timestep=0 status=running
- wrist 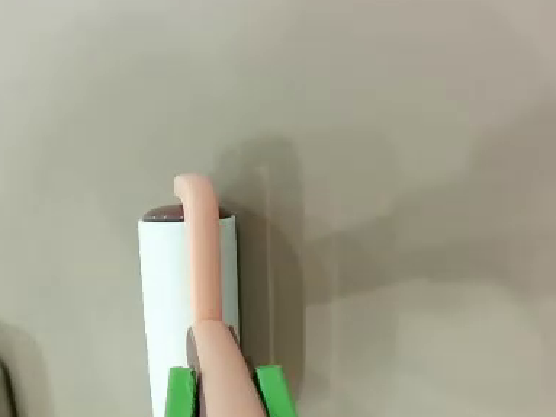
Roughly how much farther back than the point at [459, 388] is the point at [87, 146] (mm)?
approximately 127 mm
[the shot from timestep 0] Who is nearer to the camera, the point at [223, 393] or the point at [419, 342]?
the point at [223, 393]
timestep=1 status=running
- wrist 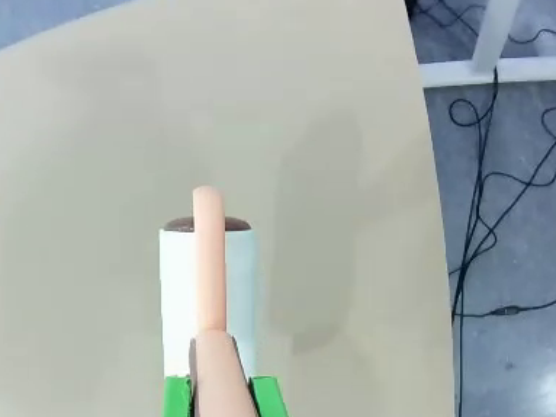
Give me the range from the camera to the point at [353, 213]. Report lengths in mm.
approximately 337 mm
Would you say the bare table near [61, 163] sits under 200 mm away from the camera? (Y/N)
N
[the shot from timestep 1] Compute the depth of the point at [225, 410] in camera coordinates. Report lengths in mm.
approximately 117 mm
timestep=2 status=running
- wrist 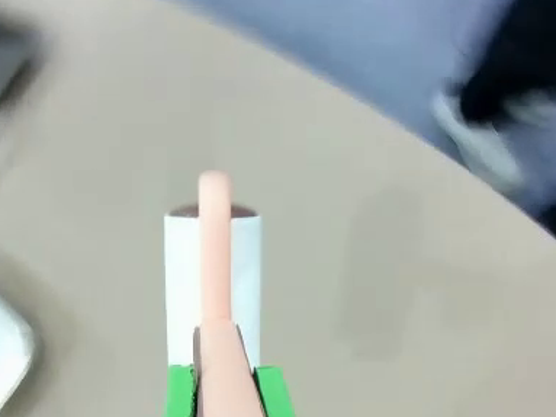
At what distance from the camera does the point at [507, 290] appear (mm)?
approximately 447 mm
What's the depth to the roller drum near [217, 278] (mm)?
approximately 177 mm
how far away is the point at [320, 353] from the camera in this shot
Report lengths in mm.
approximately 439 mm
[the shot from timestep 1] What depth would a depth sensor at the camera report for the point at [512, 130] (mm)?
approximately 1102 mm
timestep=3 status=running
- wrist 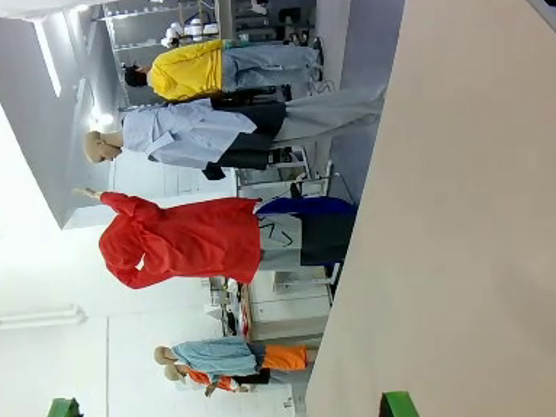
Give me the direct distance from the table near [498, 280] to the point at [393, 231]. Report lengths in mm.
approximately 215 mm
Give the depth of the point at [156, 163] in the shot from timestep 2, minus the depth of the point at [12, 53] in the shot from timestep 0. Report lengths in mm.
114 mm
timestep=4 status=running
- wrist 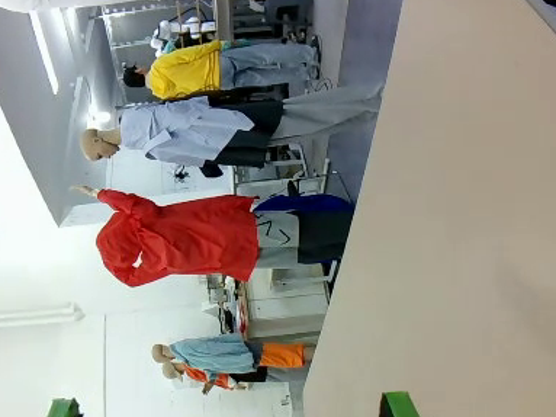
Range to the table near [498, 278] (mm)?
approximately 340 mm
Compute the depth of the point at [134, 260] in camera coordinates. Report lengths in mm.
approximately 2865 mm
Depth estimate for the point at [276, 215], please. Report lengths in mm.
approximately 2864 mm
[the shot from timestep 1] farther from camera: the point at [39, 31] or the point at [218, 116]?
the point at [39, 31]
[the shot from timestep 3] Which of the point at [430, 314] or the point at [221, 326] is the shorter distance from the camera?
the point at [430, 314]
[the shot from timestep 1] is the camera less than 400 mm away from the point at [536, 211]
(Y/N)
N
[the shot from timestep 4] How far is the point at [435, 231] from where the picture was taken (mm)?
approximately 441 mm
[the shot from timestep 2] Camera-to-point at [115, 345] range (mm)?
approximately 445 mm
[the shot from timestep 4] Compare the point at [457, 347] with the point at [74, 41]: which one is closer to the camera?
the point at [457, 347]
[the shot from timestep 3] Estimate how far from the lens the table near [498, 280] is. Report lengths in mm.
approximately 342 mm
